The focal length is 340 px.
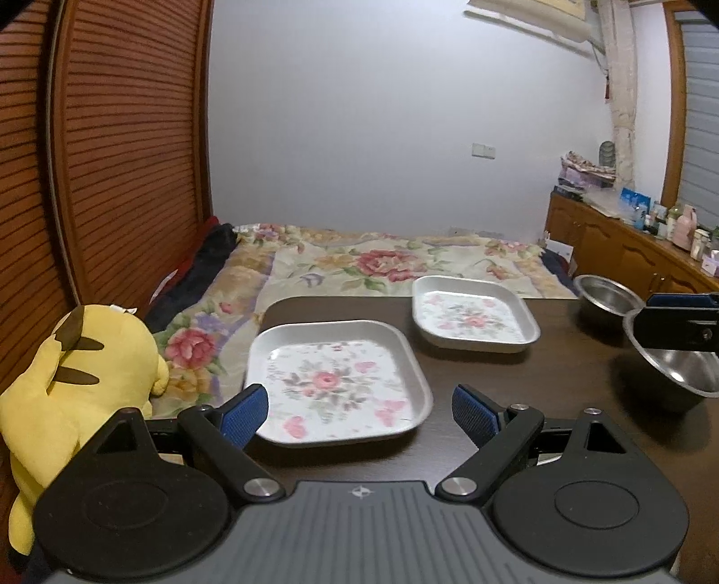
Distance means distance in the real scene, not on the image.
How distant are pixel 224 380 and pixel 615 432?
0.665 metres

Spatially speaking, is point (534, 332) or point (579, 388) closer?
point (579, 388)

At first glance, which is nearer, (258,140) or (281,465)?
(281,465)

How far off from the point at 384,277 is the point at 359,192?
1.170m

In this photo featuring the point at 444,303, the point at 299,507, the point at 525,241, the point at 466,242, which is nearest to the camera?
the point at 299,507

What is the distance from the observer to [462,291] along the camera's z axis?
1.480 ft

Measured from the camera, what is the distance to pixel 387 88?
173.3 centimetres

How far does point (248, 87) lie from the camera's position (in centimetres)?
166.7

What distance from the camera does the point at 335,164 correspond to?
1.969 metres

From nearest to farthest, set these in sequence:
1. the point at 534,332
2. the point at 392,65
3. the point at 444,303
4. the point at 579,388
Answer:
the point at 579,388 → the point at 534,332 → the point at 444,303 → the point at 392,65

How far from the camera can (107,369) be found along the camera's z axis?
1.351ft

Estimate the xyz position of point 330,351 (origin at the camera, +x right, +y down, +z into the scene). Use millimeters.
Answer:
(-34, 40, 334)

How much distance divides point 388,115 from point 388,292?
1407 mm

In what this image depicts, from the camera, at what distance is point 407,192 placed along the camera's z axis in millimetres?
2075

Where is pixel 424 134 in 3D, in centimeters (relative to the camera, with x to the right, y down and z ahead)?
(38.4, -112.4, 188.9)

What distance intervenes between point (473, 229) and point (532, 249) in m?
0.843

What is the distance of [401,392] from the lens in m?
0.290

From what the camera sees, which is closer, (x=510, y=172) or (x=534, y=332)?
(x=534, y=332)

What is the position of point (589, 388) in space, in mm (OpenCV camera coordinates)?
(244, 83, 296)

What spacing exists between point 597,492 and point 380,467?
0.196 metres

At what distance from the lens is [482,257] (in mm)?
1340

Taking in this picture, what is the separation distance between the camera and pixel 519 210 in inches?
84.27

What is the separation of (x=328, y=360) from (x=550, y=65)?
2.558 metres
